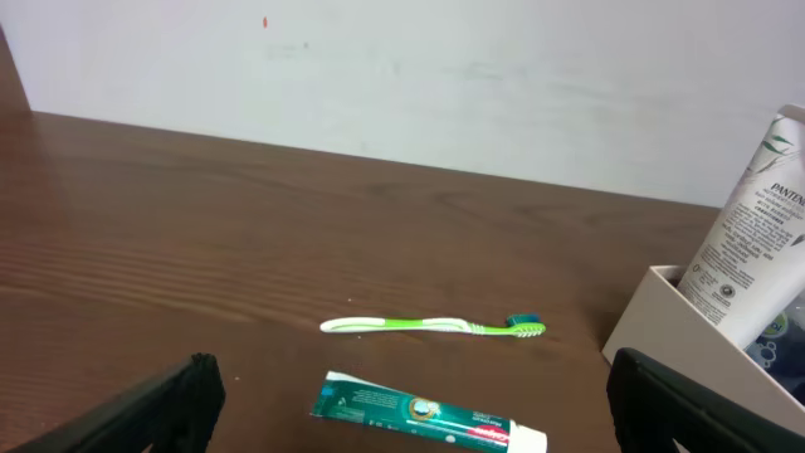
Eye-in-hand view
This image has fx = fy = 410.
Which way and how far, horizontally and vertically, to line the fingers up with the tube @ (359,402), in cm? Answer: Left: 2.9 cm, then down: 14.2 cm.
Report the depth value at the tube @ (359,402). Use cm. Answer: Approximately 26.0 cm.
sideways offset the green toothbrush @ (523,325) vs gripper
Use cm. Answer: Right: 10.1 cm.
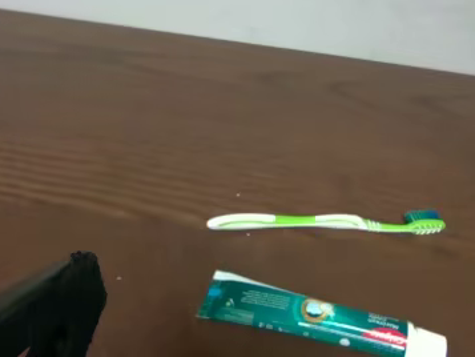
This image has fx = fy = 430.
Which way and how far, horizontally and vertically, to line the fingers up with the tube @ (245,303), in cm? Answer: Left: 3.1 cm, then down: 14.2 cm.
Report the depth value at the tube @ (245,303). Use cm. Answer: Approximately 26.0 cm.
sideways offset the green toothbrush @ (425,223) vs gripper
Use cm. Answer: Right: 10.3 cm.
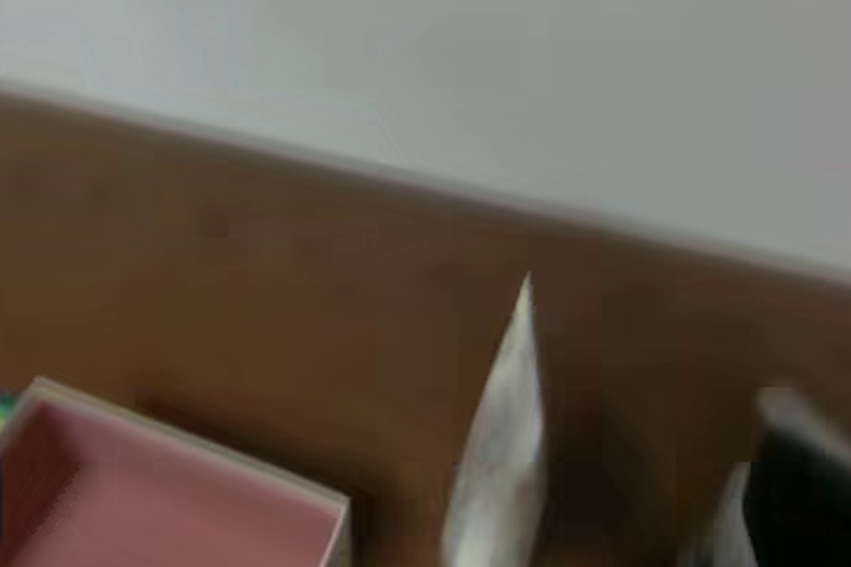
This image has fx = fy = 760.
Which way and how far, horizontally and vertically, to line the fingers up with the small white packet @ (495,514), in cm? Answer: Right: 5.7 cm, then down: 20.6 cm.
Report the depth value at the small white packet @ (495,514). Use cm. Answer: Approximately 35.2 cm.
